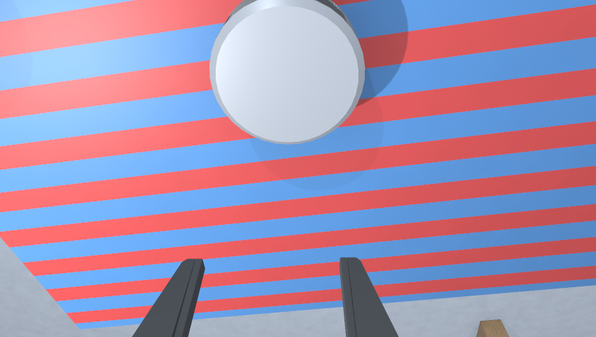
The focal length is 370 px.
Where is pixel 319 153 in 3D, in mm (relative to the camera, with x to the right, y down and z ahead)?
(16, -11, 271)

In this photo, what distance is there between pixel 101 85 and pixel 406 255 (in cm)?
27.6

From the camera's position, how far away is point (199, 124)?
0.257m

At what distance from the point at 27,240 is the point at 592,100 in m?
0.449

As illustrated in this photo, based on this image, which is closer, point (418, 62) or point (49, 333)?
point (418, 62)

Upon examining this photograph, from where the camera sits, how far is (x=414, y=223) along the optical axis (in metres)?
0.312

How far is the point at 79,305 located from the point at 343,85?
35.4 cm

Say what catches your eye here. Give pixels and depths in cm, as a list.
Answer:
- can [287,69]: 19.8 cm

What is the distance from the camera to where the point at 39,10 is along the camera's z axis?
0.214 m

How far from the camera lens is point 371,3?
0.695 ft

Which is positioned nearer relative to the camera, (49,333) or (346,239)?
(346,239)

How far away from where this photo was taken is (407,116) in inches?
9.99

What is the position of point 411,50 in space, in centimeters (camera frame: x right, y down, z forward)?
(6.9, -7.2, 22.7)

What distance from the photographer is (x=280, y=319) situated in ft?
6.444

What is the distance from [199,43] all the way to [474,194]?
23.1cm

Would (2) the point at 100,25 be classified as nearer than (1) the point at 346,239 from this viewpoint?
Yes

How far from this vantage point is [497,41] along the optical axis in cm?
22.4

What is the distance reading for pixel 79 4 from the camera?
0.696 ft
